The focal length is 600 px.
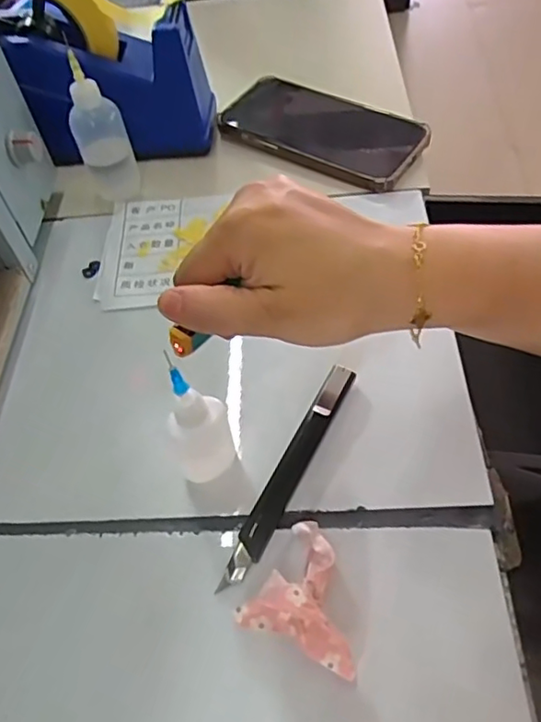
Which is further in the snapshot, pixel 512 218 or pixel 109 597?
pixel 512 218

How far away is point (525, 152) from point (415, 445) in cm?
169.2

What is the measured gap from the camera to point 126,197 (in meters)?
0.483

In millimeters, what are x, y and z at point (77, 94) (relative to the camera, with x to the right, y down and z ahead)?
(-135, -187, 423)

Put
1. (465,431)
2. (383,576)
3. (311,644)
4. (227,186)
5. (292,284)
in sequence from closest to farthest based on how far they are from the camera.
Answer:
1. (292,284)
2. (311,644)
3. (383,576)
4. (465,431)
5. (227,186)

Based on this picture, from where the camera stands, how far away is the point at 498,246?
27.3 cm

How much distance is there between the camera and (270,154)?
0.491 meters

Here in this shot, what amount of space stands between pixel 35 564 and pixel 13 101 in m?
0.314

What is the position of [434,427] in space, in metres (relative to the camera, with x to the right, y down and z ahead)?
(0.092, 0.037, 0.338)

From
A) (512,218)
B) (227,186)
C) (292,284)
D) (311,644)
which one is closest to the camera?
(292,284)

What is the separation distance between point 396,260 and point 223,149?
306 mm

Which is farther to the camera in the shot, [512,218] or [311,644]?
[512,218]

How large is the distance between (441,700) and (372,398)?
0.154m

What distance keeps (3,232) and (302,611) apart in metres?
0.311

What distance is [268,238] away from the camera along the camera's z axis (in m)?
0.235

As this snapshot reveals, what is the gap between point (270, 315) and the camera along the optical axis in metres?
0.237

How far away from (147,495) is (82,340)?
126 millimetres

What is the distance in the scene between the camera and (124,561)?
31.1 cm

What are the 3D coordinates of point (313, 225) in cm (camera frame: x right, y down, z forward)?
(1.7, -5.4, 24.1)

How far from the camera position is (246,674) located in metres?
0.279

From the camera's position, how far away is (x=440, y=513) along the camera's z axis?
12.29 inches

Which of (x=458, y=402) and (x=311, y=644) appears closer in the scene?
(x=311, y=644)

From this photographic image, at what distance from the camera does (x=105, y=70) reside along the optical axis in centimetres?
45.3
